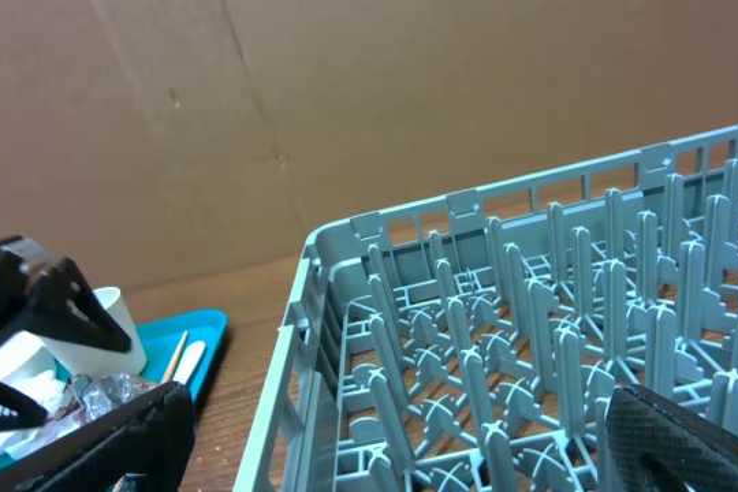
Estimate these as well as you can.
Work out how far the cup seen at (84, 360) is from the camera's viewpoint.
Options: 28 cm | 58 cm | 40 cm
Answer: 40 cm
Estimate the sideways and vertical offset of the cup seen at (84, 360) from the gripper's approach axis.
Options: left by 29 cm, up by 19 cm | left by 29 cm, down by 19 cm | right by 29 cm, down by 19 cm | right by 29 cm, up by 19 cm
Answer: left by 29 cm, down by 19 cm
